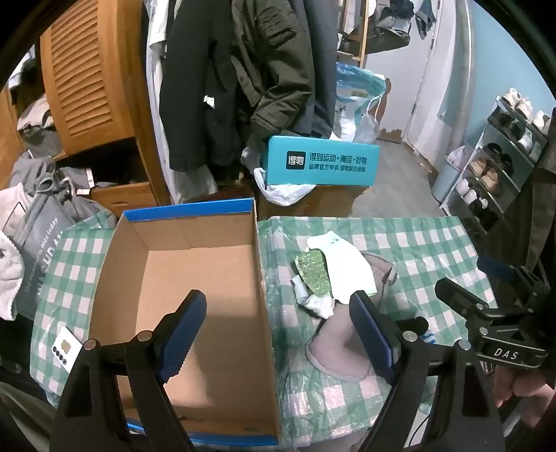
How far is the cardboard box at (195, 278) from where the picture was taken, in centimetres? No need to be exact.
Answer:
34 centimetres
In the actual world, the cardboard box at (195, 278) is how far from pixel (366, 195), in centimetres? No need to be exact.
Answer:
105 centimetres
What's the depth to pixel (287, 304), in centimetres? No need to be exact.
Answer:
32 centimetres
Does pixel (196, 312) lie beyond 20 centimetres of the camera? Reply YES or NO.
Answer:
NO
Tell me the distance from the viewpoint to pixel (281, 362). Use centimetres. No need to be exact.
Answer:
26 centimetres
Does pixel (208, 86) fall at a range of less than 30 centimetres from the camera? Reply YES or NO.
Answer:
NO
